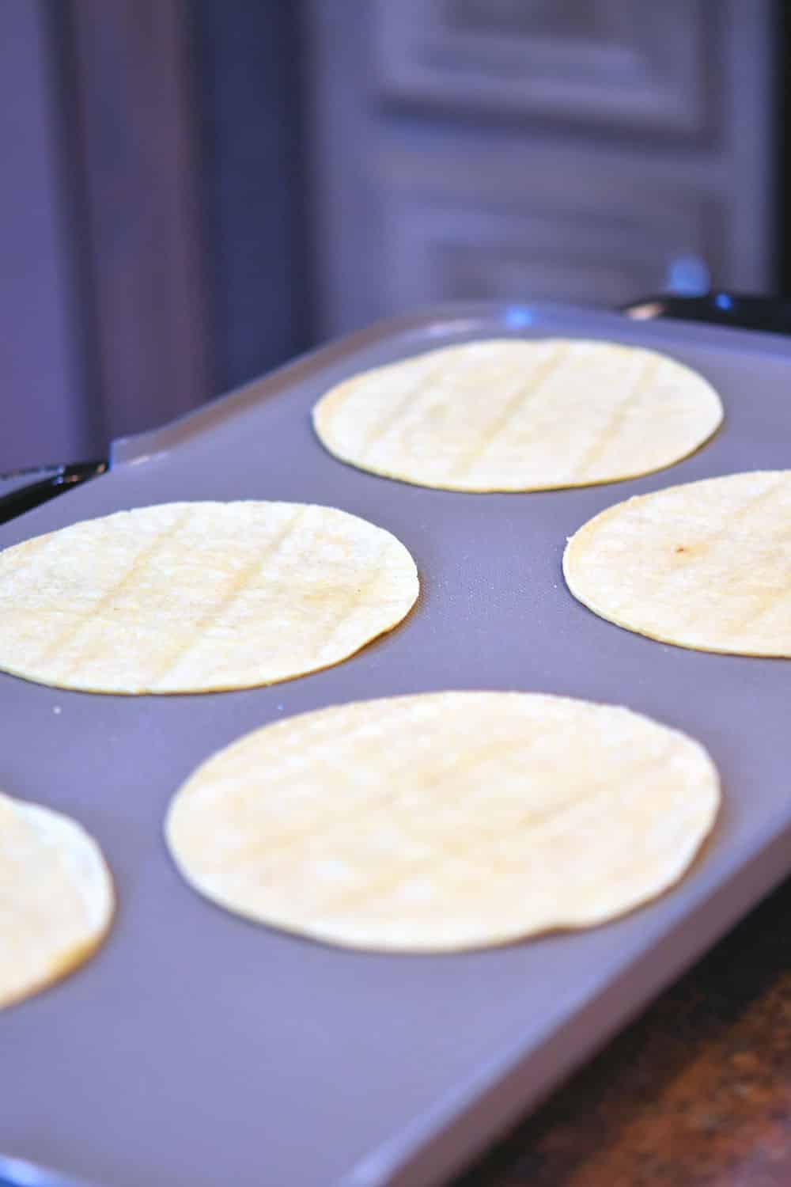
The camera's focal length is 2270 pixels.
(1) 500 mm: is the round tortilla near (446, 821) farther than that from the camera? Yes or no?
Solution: Yes
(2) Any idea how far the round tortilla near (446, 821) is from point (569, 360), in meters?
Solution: Estimated: 0.28 m.
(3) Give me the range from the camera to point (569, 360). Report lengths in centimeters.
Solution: I'd estimate 84 cm.
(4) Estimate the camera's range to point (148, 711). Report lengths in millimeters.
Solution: I'd say 662 mm.
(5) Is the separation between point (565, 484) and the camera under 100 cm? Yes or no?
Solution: Yes
